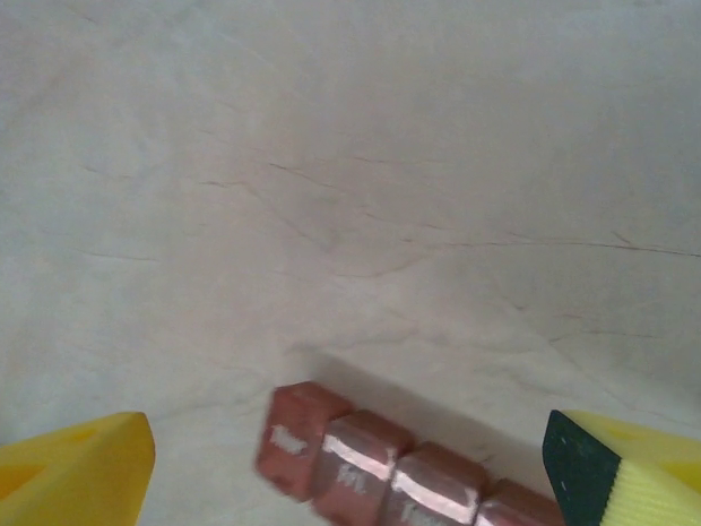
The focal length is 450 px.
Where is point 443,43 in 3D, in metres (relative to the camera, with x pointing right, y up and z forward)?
(0.037, 0.088, 0.178)

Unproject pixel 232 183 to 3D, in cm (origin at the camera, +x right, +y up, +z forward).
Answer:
(-6.0, 4.0, 22.4)

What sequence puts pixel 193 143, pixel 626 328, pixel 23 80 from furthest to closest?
pixel 23 80 > pixel 193 143 > pixel 626 328

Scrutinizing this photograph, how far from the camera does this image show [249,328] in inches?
8.35

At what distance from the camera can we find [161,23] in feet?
0.852

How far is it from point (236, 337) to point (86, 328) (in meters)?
0.122

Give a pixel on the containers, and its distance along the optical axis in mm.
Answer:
[375, 468], 155 mm

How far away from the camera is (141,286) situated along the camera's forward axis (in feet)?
0.820

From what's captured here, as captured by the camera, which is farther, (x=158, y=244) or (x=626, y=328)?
(x=158, y=244)

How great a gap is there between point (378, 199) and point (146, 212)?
0.478 ft

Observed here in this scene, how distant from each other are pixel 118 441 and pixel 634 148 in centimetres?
16.5

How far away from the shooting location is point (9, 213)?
325mm

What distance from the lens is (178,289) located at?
0.777 feet

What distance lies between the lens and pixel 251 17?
0.227 meters

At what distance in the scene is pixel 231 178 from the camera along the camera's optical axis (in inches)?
8.85

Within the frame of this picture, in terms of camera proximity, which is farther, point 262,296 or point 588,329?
point 262,296

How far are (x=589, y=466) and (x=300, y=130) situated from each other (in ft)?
0.573

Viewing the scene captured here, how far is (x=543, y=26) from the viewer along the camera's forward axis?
16.1 centimetres
